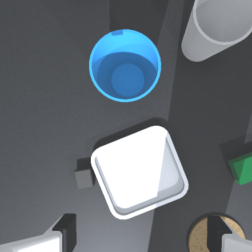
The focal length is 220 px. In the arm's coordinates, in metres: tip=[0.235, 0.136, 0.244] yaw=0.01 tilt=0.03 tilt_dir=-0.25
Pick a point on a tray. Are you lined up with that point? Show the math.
Tray: at (139, 172)
Where the gripper would land: (137, 162)
Error right in the image ≈ 0.003 m
Error up in the image ≈ -0.015 m
Image right, in the arm's axes = (cos(yaw), sin(yaw)) = (cos(0.01), sin(0.01)) = (1.000, 0.010)
Image up, in the arm's axes = (-sin(yaw), cos(yaw)) = (-0.010, 1.000)
Move = error right × image right + error up × image up = 0.003 × (1.000, 0.010) + (-0.015) × (-0.010, 1.000) = (0.003, -0.015) m
Target = tip + move = (0.235, 0.136) + (0.003, -0.015) = (0.238, 0.121) m
Distance to move = √(0.003² + (-0.015)²) = 0.015 m
Lined up (within 0.02 m)? 0.015 < 0.02, so yes
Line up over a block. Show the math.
Block: at (84, 178)
Where the gripper would land: (137, 162)
Error right in the image ≈ -0.080 m
Error up in the image ≈ -0.021 m
Image right, in the arm's axes = (cos(yaw), sin(yaw)) = (cos(0.01), sin(0.01)) = (1.000, 0.010)
Image up, in the arm's axes = (-sin(yaw), cos(yaw)) = (-0.010, 1.000)
Move = error right × image right + error up × image up = -0.080 × (1.000, 0.010) + (-0.021) × (-0.010, 1.000) = (-0.080, -0.022) m
Target = tip + move = (0.235, 0.136) + (-0.080, -0.022) = (0.155, 0.114) m
Distance to move = √((-0.080)² + (-0.022)²) = 0.083 m
Lined up to begin with (within 0.02 m)? 0.083 ≥ 0.02, so no
